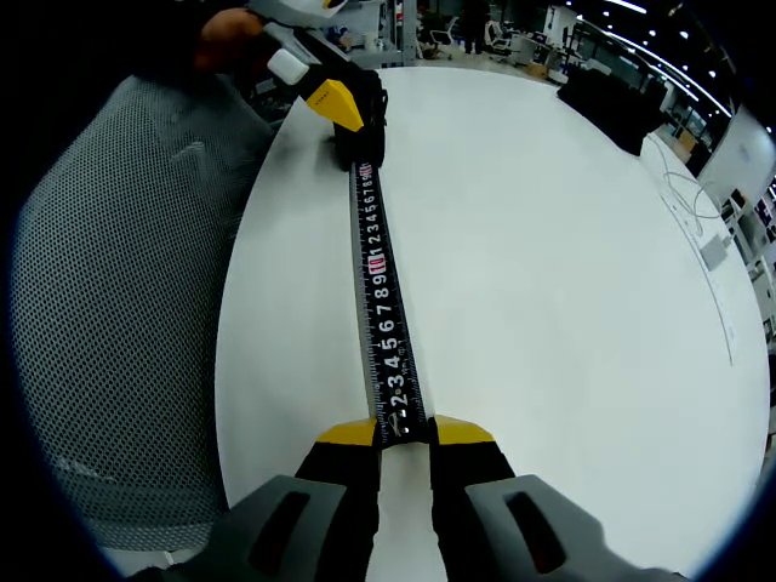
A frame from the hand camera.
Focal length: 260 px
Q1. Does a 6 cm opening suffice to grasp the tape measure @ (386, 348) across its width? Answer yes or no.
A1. yes

